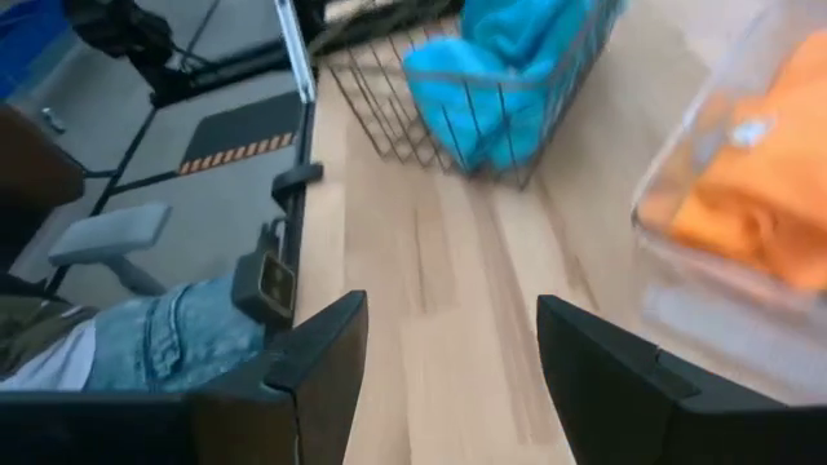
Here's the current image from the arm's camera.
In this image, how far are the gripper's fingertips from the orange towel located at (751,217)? I estimate 23.4 cm.
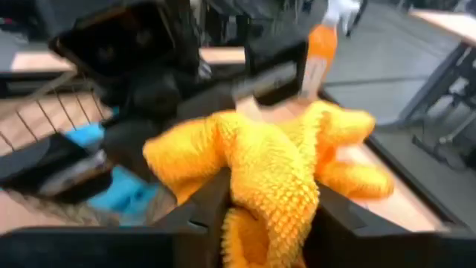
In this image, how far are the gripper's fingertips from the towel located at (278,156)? I estimate 3.1 cm.
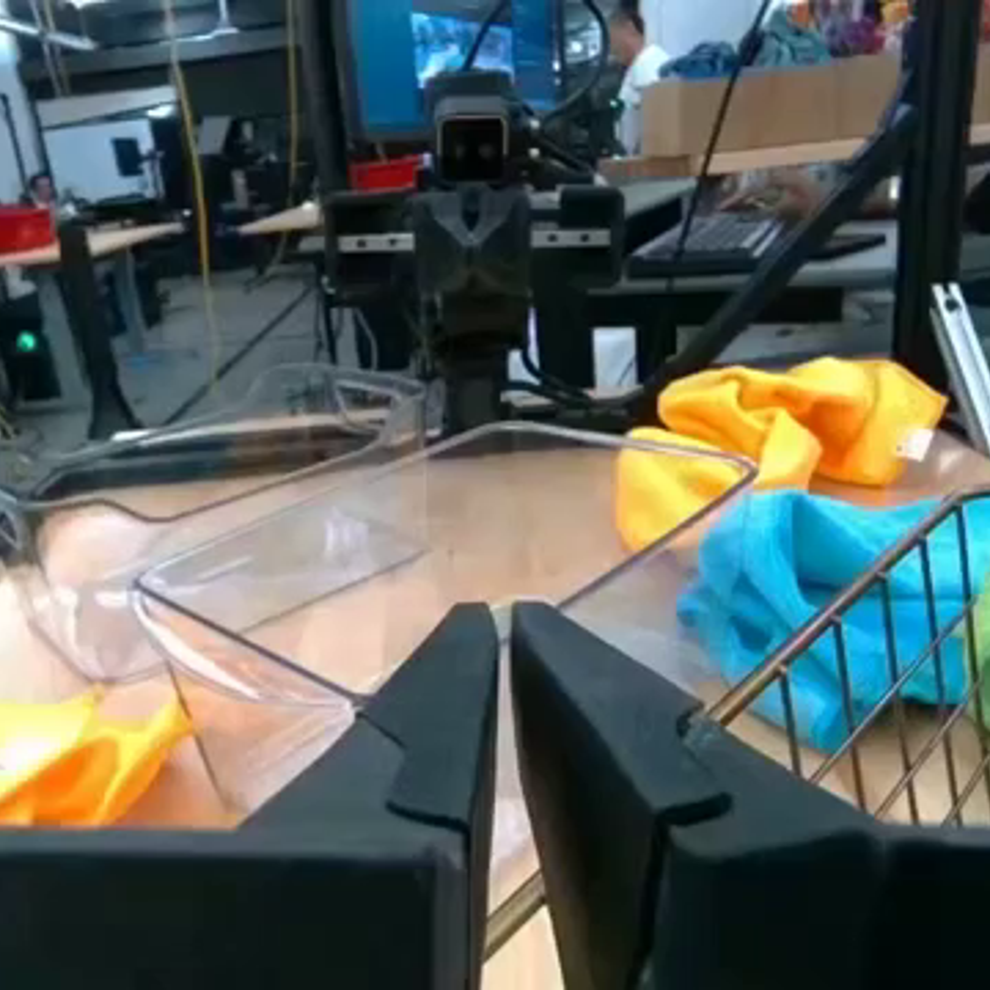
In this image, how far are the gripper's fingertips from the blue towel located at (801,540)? I estimate 37.0 cm.
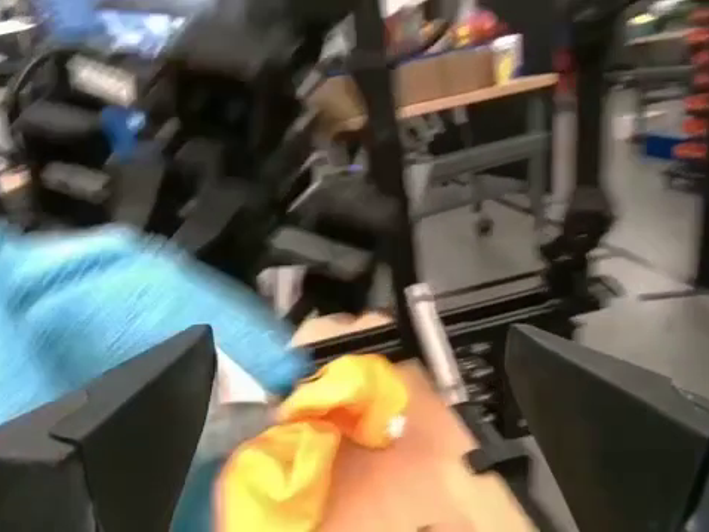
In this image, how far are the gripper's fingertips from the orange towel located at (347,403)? I estimate 41.3 cm.
